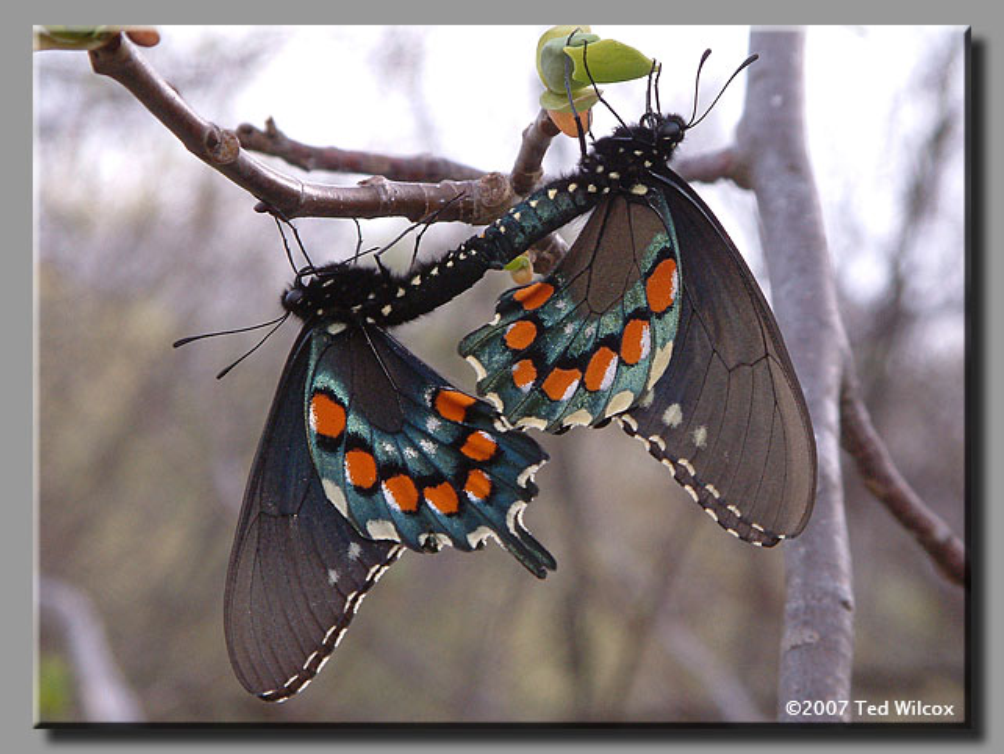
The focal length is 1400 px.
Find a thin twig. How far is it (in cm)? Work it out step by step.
Pixel: (290, 186)
Endpoints: (93, 64), (487, 221)
Size in the image = √((487 − 93)² + (221 − 64)²) = 424 px
Real size ≈ 4.7 cm
Distance = focal length × real size ÷ size in the image = 1400 × 4.7 ÷ 424 = 15.5 cm
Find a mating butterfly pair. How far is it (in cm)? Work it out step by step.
Pixel: (535, 371)
Endpoints: (230, 563), (751, 277)
Size in the image = √((751 − 230)² + (563 − 277)²) = 594 px
Real size ≈ 7.7 cm
Distance = focal length × real size ÷ size in the image = 1400 × 7.7 ÷ 594 = 18.1 cm
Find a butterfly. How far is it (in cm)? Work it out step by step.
Pixel: (656, 340)
Endpoints: (557, 185), (782, 537)
Size in the image = √((782 − 557)² + (537 − 185)²) = 418 px
Real size ≈ 5.3 cm
Distance = focal length × real size ÷ size in the image = 1400 × 5.3 ÷ 418 = 17.8 cm
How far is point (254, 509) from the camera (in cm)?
19.6
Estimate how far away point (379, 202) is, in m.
0.164
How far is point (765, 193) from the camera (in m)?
0.240
